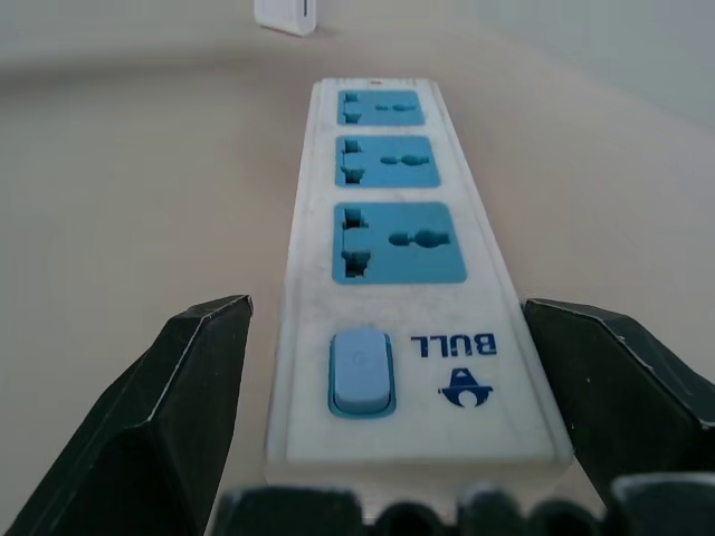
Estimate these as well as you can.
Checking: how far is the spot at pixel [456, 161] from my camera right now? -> ~14.7 centimeters
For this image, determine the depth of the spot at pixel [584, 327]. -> ~7.7 centimeters
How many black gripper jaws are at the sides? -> There are two black gripper jaws.
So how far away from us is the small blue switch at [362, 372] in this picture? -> ~8.3 centimeters
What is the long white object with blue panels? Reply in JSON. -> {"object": "power strip"}
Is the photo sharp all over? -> No, the image looks somewhat soft and hazy.
